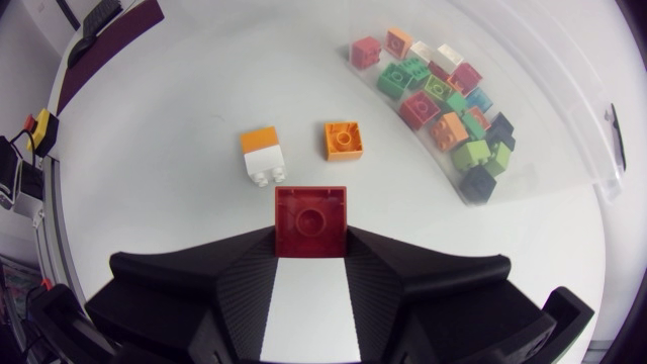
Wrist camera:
1. When you look at this photo, can you tell me which of the two, pixel x=348, y=69 or pixel x=182, y=246, is positioned farther away from the camera that took it? Tell me briefly.
It's pixel x=348, y=69.
2. Depth of pixel x=310, y=118 from the viewer? Report lengths in inches. Tell me briefly.
Pixel x=310, y=118 sits about 9.3 inches away.
3. If I drew a straight line from pixel x=182, y=246 to pixel x=305, y=285, how long would it be? Report lengths in inches. Tell me briefly.
Looks like 4.9 inches.
4. How far is pixel x=260, y=161 from me, looking through this camera? Report lengths in inches. Tell me briefly.
Estimated at 7.4 inches.
5. Let me know the depth of pixel x=329, y=43. Report lengths in inches. Tell me briefly.
11.0 inches or so.
6. How far away from the viewer does pixel x=305, y=285 sit? Report lengths in inches. Tell me briefly.
Estimated at 7.2 inches.
7. Estimate how far from the lens pixel x=280, y=250 is. Report lengths in inches. Tell me briefly.
Looks like 3.8 inches.
